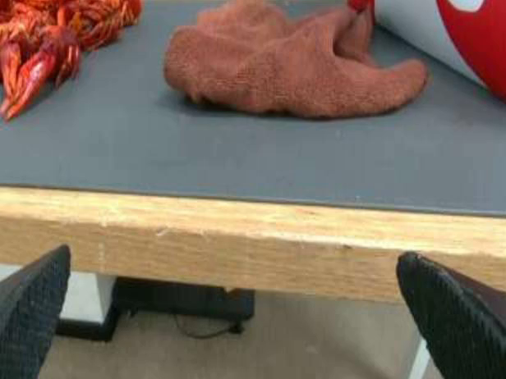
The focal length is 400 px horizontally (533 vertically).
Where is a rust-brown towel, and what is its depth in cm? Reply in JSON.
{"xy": [287, 61], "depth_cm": 26.3}
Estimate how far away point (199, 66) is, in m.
0.270
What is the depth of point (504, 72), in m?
0.262
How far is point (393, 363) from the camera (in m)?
1.113
